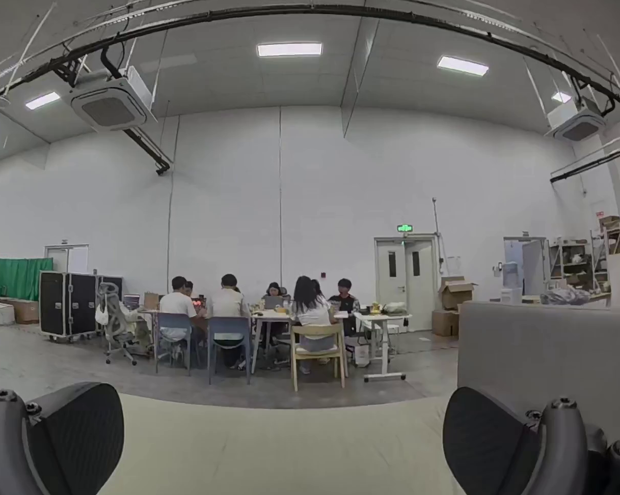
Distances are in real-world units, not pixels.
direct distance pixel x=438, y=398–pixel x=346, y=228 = 5.14m
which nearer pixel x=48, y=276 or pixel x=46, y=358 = pixel x=46, y=358
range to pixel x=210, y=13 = 2.12m
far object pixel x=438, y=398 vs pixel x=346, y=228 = pixel x=346, y=228
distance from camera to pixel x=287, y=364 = 3.93m
